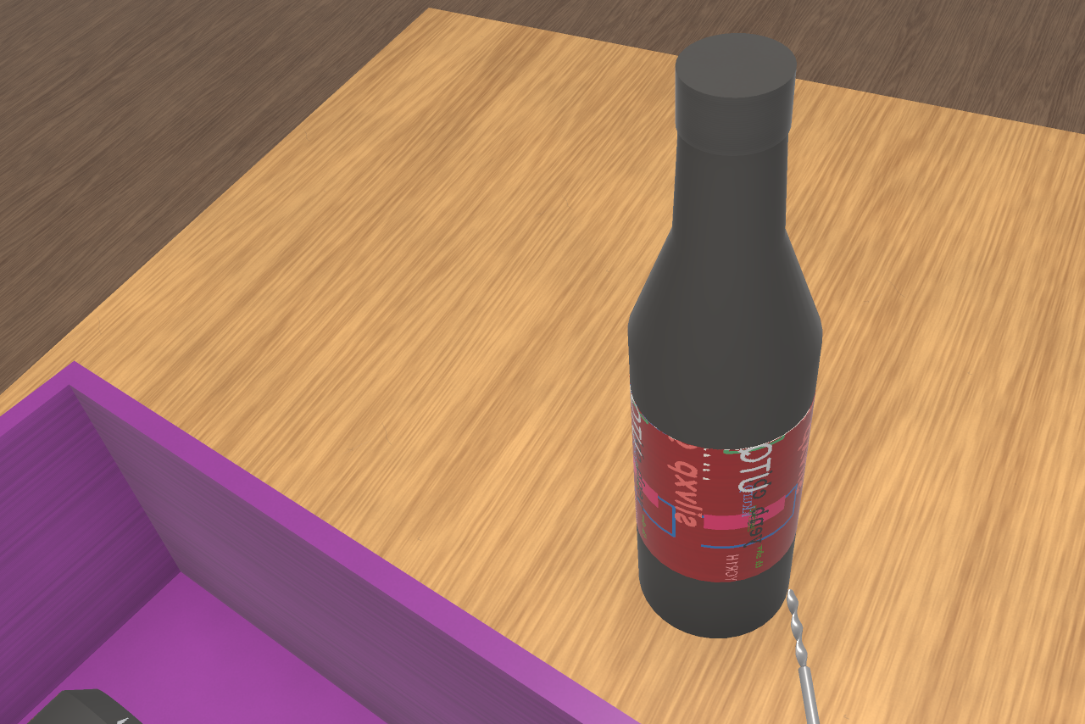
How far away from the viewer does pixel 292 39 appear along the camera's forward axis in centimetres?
256.7

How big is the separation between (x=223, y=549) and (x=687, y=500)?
0.543 feet

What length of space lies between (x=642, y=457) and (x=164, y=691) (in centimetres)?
21.0

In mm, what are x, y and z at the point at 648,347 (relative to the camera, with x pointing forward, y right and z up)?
(327, 32, 4)

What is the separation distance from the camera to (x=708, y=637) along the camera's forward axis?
1.373 feet

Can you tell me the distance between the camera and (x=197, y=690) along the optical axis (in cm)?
41.9

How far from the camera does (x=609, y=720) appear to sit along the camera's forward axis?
27.4cm

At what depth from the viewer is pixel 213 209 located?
0.637m

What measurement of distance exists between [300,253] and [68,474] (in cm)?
23.8

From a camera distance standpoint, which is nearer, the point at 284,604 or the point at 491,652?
the point at 491,652

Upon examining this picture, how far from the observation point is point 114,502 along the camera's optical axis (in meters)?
0.413

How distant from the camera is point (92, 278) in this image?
2019 millimetres

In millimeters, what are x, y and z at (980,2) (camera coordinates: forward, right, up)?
(2406, 967, 793)

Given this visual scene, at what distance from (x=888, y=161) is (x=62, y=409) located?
1.474ft

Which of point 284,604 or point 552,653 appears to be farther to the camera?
point 552,653

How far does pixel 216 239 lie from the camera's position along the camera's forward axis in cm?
61.7

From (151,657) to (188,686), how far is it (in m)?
0.022

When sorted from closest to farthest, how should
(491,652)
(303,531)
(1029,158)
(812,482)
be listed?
(491,652) < (303,531) < (812,482) < (1029,158)

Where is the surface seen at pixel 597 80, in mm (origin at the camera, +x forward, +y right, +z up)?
(696, 35, 180)

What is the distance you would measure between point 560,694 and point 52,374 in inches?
15.00

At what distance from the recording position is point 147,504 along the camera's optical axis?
0.417m

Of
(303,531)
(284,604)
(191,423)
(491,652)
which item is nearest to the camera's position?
(491,652)
